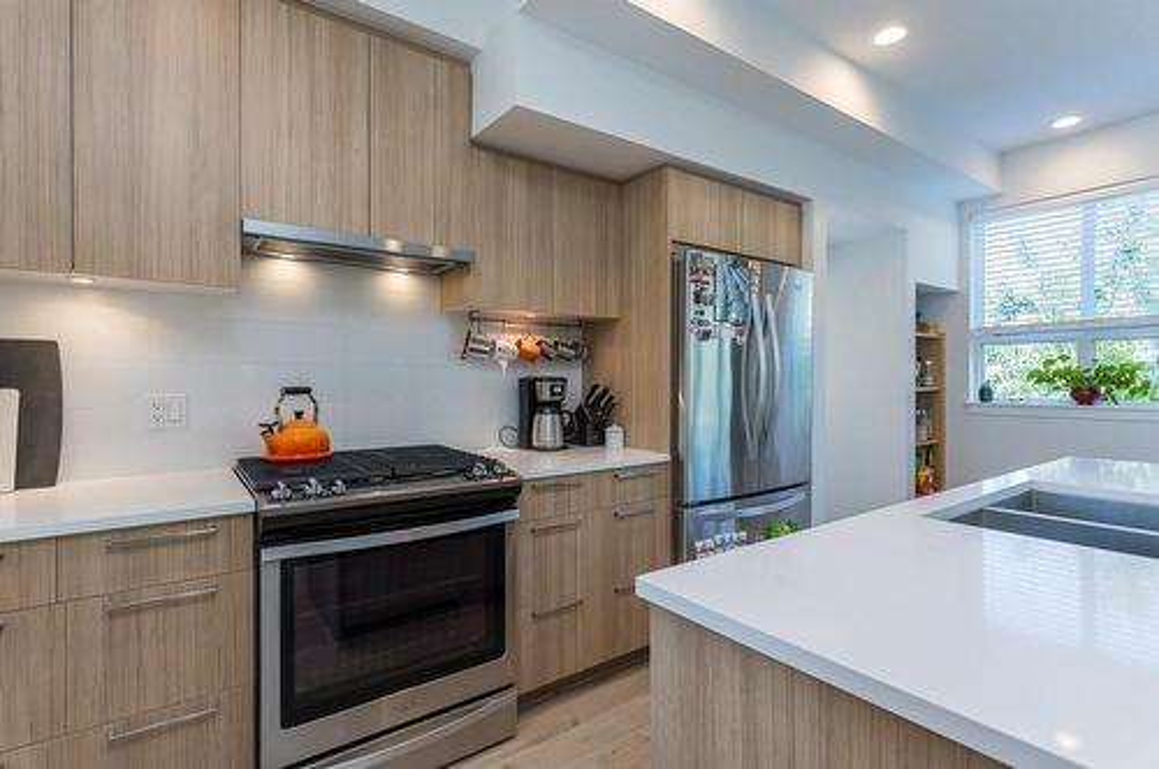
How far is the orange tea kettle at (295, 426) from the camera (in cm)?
201.6
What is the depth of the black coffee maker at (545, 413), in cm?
270.0
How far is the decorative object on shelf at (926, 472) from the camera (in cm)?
429.7
